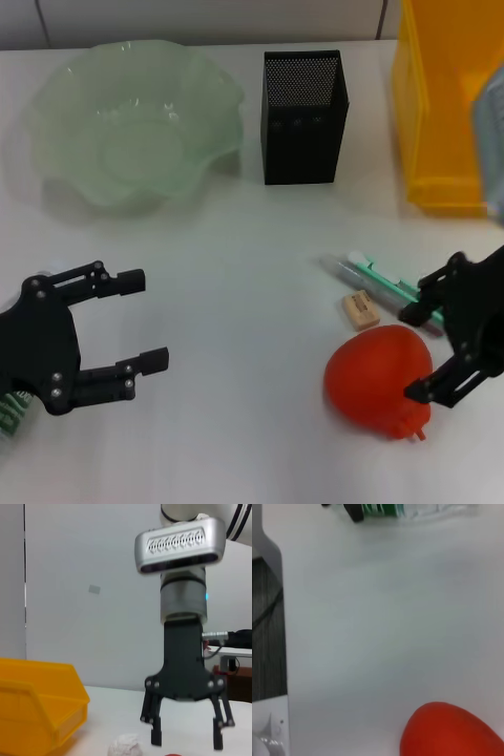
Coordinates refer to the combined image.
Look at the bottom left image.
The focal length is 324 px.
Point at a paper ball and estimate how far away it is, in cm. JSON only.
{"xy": [126, 750], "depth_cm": 48.1}
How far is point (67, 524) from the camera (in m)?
0.847
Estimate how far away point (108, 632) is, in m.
0.858
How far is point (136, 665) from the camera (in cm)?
85.0
